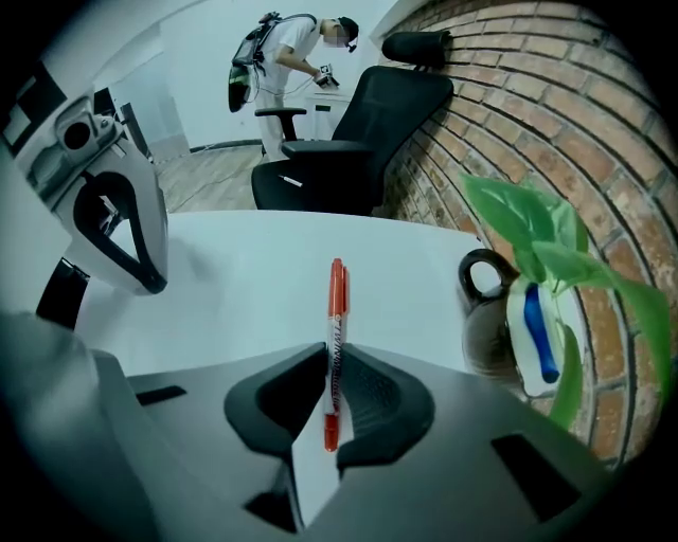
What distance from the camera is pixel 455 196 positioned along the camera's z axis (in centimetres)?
37.1

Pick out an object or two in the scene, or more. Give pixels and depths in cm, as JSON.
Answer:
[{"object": "pen", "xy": [336, 303], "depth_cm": 12.0}]

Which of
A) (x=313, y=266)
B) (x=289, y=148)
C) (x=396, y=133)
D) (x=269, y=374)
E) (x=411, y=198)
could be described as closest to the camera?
(x=269, y=374)

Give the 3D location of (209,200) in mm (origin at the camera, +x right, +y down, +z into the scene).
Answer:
(-1211, -627, 1228)

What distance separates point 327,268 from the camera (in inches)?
5.63

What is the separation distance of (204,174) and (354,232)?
231.5 centimetres

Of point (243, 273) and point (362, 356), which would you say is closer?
point (362, 356)

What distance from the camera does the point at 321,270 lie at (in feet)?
0.463

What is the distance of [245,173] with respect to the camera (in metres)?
1.475

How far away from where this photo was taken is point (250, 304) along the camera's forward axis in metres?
0.118

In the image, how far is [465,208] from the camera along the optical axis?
33.6 centimetres

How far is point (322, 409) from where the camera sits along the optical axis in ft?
0.327

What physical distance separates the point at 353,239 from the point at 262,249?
0.091 metres

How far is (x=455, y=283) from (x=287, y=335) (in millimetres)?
173

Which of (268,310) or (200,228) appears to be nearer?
(268,310)

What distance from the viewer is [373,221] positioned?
180mm

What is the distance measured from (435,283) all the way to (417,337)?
0.199ft

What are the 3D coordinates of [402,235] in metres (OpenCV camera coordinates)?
(0.075, -0.036, 0.175)
